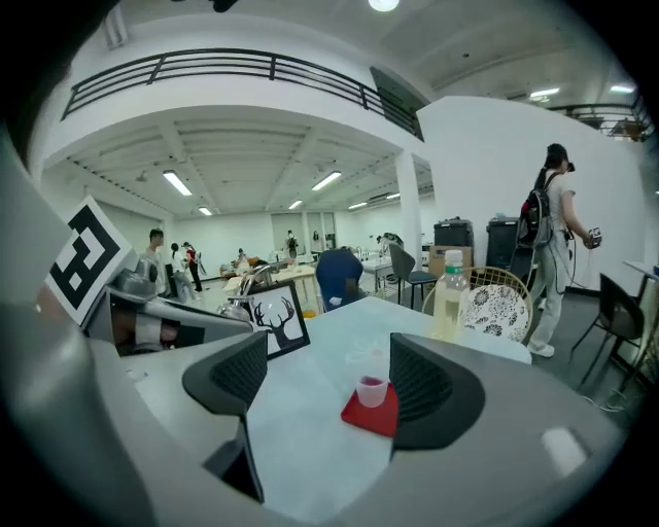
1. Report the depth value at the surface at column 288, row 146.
~221.1 centimeters
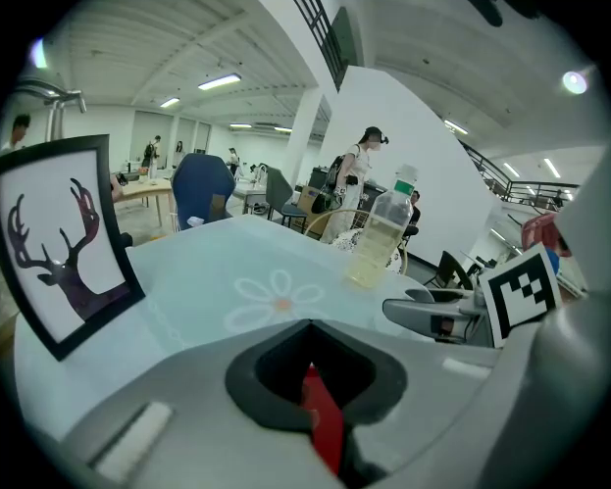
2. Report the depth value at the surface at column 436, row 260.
~246.9 centimeters
